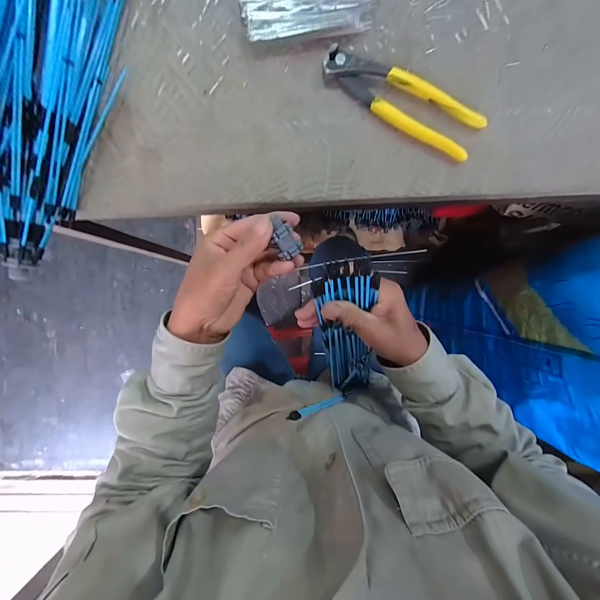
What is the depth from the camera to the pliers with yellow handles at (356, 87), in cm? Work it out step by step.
Edges: (330, 46), (478, 130)
True size parallel to the image plane: about 16.7 cm
Apparent size = sqrt((478 - 330)^2 + (130 - 46)^2) = 170 px
Focal length: about 280 px
Distance from the camera = focal length * true size / apparent size = 280 * 16.7 / 170 = 27.5 cm
